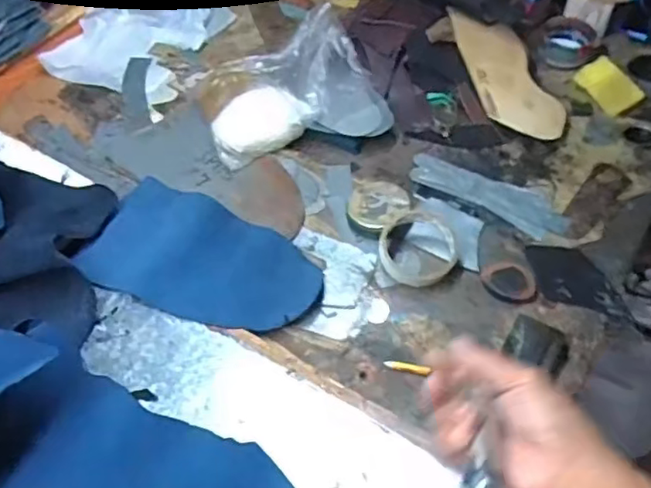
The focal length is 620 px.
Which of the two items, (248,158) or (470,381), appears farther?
(248,158)

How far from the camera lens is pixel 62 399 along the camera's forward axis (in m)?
0.60

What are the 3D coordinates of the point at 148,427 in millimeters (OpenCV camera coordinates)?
(-168, 174, 582)

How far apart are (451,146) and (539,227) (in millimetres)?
178

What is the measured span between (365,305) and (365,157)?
24.9 centimetres

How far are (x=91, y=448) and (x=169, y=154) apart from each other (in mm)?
416

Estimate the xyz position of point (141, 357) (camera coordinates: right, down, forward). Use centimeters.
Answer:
(-18.9, 11.8, 63.3)

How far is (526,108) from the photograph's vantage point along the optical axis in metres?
0.81

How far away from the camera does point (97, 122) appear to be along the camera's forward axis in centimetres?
89.1

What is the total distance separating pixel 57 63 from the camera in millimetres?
944

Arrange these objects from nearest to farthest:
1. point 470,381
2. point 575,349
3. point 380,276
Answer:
point 470,381
point 575,349
point 380,276

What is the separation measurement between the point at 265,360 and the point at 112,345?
0.17 meters

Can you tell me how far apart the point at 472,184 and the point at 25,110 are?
25.80 inches

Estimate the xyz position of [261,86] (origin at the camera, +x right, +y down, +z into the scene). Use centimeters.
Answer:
(-8.4, -20.8, 81.4)

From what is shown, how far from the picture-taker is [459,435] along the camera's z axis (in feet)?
1.28

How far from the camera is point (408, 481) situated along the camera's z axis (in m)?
0.52

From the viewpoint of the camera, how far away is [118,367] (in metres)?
0.63

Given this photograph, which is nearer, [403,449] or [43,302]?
[403,449]

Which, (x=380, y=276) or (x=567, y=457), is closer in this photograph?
(x=567, y=457)

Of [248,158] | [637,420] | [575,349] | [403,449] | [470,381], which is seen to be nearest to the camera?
[470,381]

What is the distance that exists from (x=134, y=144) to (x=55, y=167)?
11.8cm

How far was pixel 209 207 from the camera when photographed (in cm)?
77.0

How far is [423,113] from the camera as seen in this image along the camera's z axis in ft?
3.01
